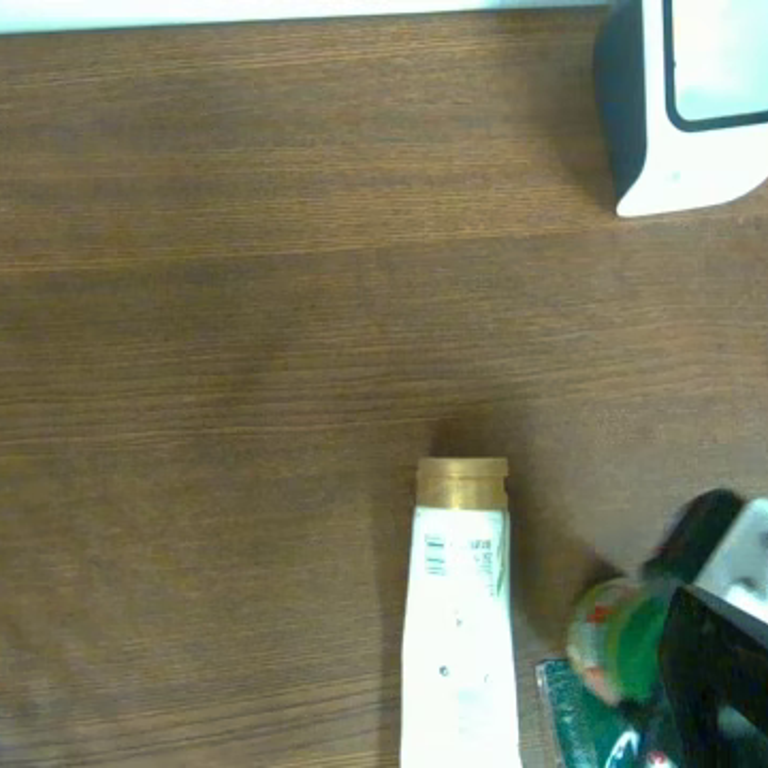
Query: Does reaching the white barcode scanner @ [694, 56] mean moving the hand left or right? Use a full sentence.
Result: The white barcode scanner @ [694, 56] is positioned to the gripper's right.
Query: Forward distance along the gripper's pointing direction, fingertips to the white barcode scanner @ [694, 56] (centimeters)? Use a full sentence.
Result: Projected onto the approach axis, the distance from the fingertips to the white barcode scanner @ [694, 56] comes to 32.6 centimeters.
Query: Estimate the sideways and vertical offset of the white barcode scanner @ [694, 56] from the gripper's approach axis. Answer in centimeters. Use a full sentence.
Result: In the gripper's frame, pointing the fingers straight at the white barcode scanner @ [694, 56] calls for a shift of 19.2 centimeters right and 6.9 centimeters up.
